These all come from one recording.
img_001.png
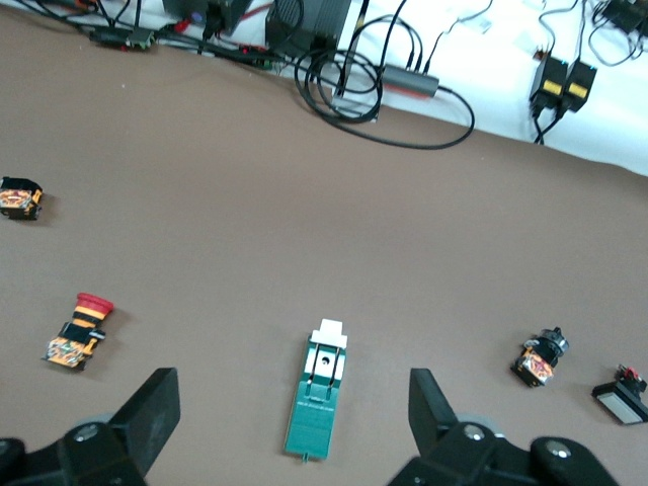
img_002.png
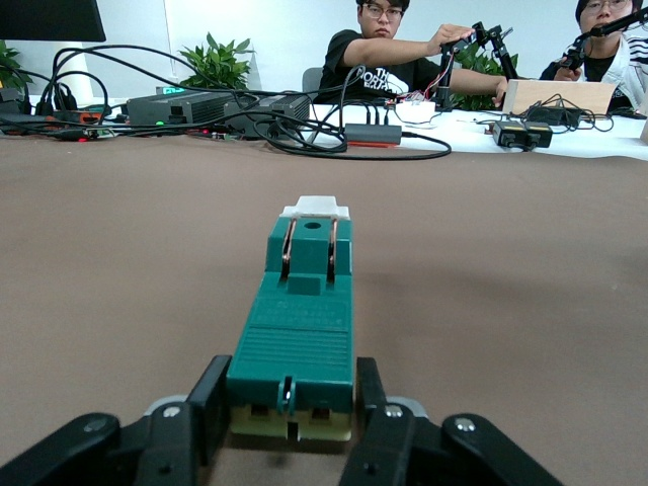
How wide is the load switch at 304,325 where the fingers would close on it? 0.043m
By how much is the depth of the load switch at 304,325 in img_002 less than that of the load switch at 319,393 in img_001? 0.247m
